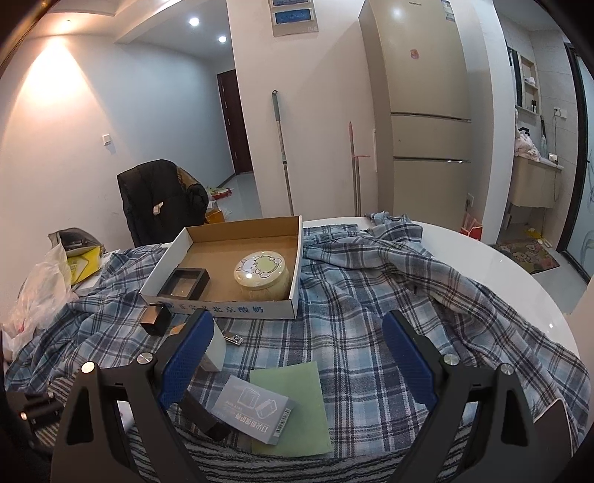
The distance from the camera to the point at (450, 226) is 49.2 inches.
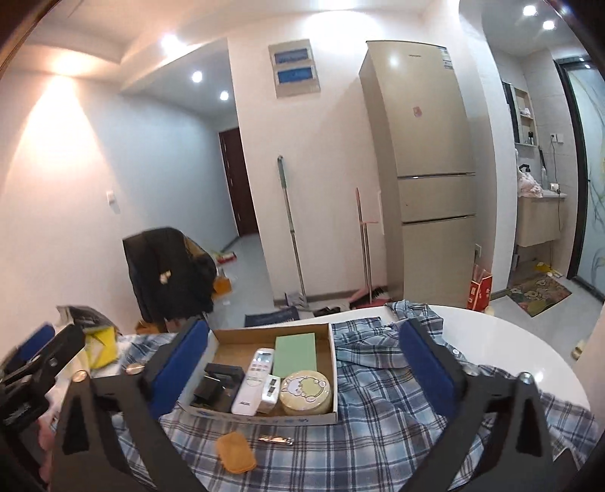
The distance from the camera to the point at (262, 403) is 10.1 inches.
